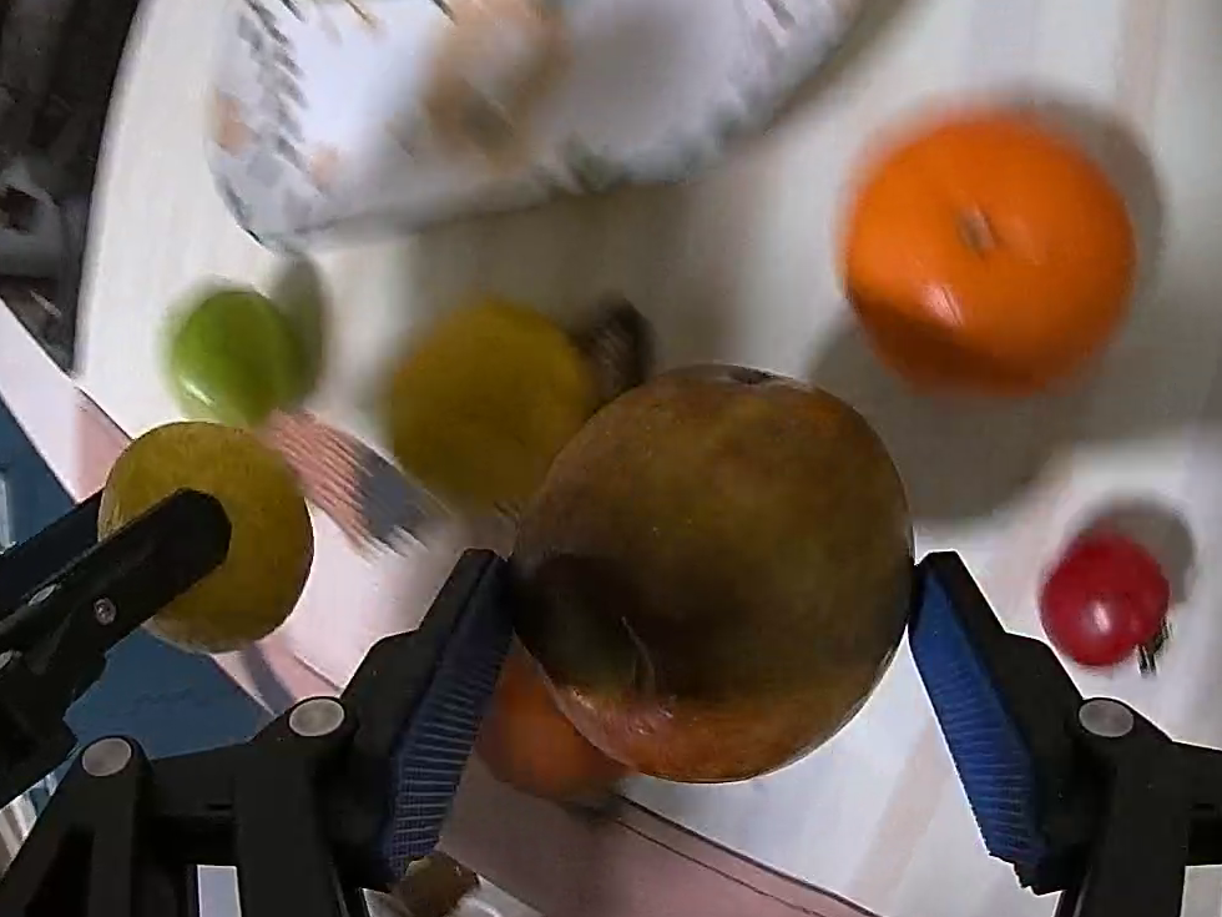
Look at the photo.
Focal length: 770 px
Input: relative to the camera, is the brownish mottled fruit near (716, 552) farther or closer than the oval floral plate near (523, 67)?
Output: closer
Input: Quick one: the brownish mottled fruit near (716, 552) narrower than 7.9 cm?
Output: yes
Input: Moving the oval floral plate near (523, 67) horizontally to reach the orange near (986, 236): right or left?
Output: right
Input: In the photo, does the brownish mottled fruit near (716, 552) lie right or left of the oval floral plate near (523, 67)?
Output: right
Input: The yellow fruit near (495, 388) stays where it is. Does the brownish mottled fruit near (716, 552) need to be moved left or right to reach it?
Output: left
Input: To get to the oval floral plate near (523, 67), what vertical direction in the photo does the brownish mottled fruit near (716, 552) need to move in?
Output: up
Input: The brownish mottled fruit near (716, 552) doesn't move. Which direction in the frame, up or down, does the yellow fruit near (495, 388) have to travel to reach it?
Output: down
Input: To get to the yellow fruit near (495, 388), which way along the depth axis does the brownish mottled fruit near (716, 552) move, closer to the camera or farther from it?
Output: farther
